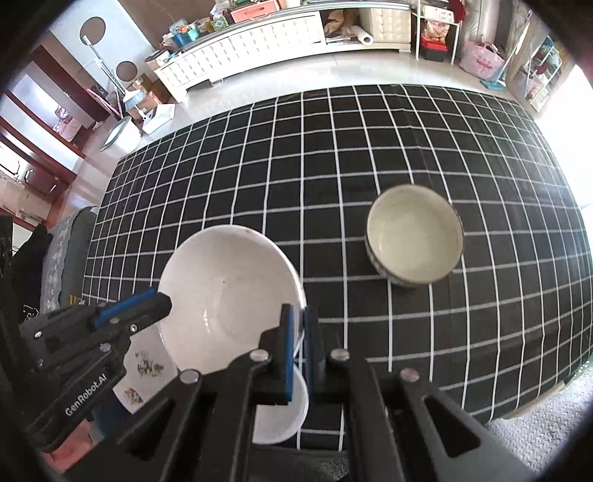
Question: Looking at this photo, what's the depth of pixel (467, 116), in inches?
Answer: Roughly 10.9 inches from the viewpoint.

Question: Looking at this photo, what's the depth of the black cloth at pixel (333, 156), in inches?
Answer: Roughly 12.0 inches from the viewpoint.

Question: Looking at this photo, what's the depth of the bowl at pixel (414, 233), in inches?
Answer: Roughly 8.7 inches from the viewpoint.

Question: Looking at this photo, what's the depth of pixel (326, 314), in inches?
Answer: Roughly 9.7 inches from the viewpoint.

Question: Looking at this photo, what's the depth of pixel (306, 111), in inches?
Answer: Roughly 13.7 inches from the viewpoint.

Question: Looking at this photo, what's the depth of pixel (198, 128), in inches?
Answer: Roughly 16.1 inches from the viewpoint.

